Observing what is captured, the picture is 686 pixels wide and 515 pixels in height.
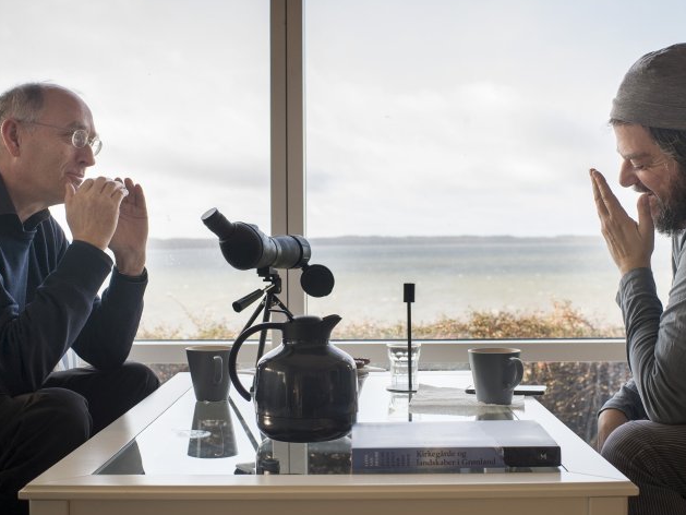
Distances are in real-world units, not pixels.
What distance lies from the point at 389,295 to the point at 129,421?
159 centimetres

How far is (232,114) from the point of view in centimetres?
276

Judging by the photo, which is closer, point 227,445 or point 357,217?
point 227,445

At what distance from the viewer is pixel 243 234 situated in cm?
143

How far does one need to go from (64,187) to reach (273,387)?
0.93 meters

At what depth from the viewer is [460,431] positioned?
118 centimetres

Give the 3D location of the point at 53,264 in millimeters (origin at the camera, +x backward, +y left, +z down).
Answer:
(-2046, 732, 18)

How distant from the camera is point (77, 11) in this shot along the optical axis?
2.75m

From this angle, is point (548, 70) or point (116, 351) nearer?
point (116, 351)

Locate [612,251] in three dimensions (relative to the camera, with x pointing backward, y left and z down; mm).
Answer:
(-1589, -536, -12)

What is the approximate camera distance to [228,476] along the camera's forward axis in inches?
42.3

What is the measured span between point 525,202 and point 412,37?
30.7 inches

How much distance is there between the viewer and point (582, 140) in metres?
2.95

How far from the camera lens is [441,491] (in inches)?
39.5

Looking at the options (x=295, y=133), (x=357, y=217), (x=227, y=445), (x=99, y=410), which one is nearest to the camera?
(x=227, y=445)

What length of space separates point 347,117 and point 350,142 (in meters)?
0.11

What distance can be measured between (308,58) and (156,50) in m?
0.54

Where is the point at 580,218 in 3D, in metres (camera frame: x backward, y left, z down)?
(-3.03, -0.90, -0.15)

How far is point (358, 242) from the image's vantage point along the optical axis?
3068 millimetres

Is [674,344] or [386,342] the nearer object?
[674,344]

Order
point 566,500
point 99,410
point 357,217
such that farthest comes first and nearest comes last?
point 357,217 > point 99,410 > point 566,500

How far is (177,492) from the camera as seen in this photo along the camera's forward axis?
3.31 feet

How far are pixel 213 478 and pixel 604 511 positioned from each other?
50 centimetres
